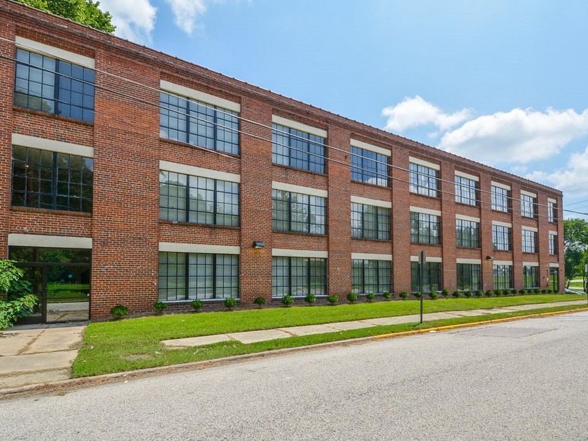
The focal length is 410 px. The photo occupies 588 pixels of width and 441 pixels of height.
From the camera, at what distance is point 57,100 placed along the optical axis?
45.1ft

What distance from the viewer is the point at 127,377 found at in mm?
7293

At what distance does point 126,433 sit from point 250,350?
4.81 metres

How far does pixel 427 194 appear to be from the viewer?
2755 cm

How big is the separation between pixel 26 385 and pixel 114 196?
346 inches

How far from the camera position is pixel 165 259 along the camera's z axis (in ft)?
51.9

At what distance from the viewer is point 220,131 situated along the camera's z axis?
17952 mm

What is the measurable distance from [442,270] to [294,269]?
12473 mm

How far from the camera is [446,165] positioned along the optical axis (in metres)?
28.9

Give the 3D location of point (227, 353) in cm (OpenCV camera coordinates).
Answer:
(-148, 296, 902)

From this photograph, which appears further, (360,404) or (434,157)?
(434,157)

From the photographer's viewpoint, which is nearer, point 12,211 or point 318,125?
point 12,211

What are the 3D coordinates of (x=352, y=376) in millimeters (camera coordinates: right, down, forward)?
(1015, 2709, 7067)

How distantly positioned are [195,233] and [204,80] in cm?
660

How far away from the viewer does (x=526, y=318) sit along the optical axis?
1766 cm

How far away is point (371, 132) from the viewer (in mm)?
23985

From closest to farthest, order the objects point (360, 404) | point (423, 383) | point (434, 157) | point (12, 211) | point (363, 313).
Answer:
point (360, 404) < point (423, 383) < point (12, 211) < point (363, 313) < point (434, 157)

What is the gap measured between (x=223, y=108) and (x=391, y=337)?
39.2 ft

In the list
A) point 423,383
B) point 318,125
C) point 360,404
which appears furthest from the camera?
point 318,125

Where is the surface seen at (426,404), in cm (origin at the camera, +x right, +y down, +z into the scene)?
(178, 248, 552)

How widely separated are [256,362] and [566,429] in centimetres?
546

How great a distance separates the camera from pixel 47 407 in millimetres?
5652
